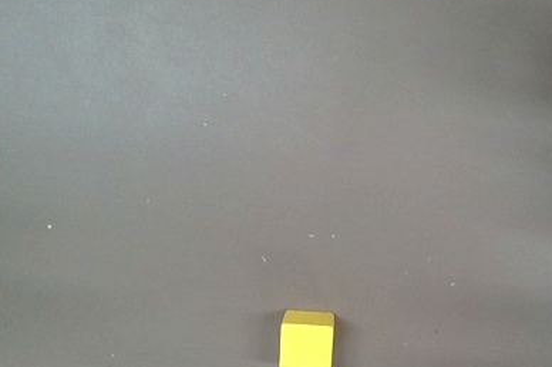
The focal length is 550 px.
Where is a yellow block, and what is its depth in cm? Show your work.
Location: (306, 330)
Edge pixels: (280, 341), (332, 344)
Size in the image = sqrt((332 - 280)^2 + (344 - 341)^2) = 52 px
Actual size ≈ 5.0 cm
Distance = focal length * actual size / size in the image = 550 * 5.0 / 52 = 52.9 cm
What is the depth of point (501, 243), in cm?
55.1
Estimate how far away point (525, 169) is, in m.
0.54
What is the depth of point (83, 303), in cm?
57.0
